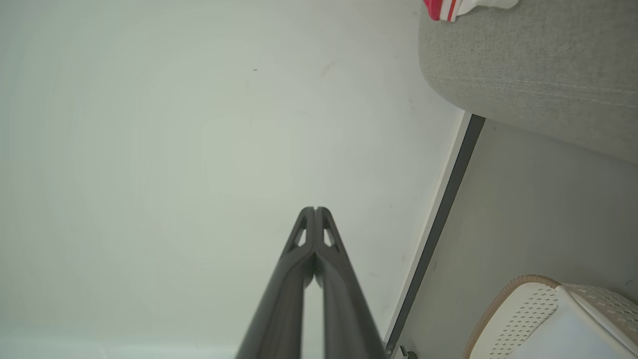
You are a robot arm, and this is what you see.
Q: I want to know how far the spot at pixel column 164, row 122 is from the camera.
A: Close to 59.1 cm.
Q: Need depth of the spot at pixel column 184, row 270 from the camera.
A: About 79.1 cm.
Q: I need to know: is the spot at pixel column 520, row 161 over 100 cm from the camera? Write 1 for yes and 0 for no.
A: 0
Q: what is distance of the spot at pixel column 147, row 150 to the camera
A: Maybe 61.9 cm.
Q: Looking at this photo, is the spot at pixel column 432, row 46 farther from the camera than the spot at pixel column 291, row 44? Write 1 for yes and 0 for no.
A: 0
